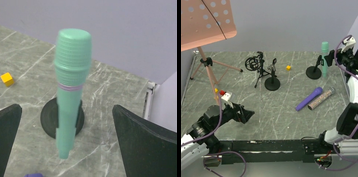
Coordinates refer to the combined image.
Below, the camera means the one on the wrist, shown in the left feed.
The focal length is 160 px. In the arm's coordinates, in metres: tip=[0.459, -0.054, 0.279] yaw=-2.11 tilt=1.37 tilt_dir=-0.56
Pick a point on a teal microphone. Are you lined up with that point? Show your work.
Teal microphone: at (70, 92)
Going straight down, the gripper lands at: (62, 134)
Gap right in the image: about 0.007 m
Gap up in the image: about 0.038 m
Image right, in the arm's axes = (cos(yaw), sin(yaw)) = (cos(-2.11), sin(-2.11)) = (-0.513, -0.858)
Image up, in the arm's axes = (-sin(yaw), cos(yaw)) = (0.858, -0.513)
Move = gap right * image right + gap up * image up = 0.007 * (-0.513, -0.858) + 0.038 * (0.858, -0.513) = (0.029, -0.026) m
New position = tip + move = (0.459, -0.054) + (0.029, -0.026) = (0.488, -0.080) m
Length of the move = sqrt(0.029^2 + (-0.026)^2) = 0.039 m
Lined up (within 0.02 m)? 0.039 >= 0.02, so no
